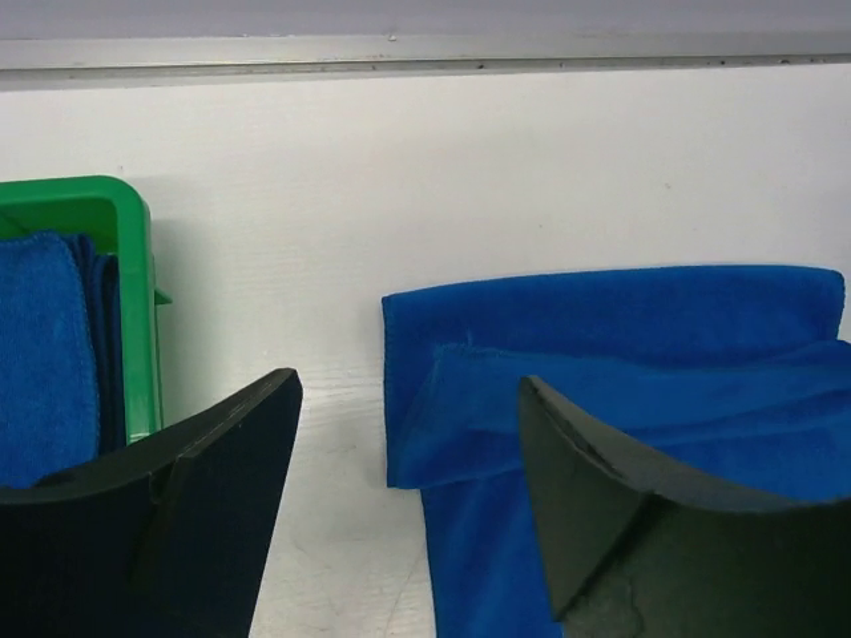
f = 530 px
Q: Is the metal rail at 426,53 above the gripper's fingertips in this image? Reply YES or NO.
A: YES.
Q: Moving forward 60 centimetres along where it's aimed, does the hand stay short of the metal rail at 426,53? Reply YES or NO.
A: NO.
